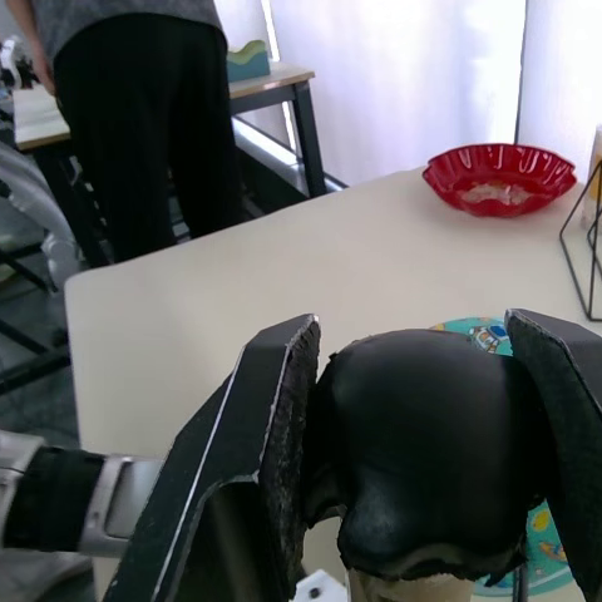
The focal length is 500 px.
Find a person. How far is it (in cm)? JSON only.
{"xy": [139, 114], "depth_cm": 93.3}
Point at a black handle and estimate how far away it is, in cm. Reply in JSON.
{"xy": [422, 439], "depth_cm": 6.9}
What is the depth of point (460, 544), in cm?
6.3
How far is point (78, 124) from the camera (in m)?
0.924
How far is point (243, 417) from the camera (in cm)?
6.5
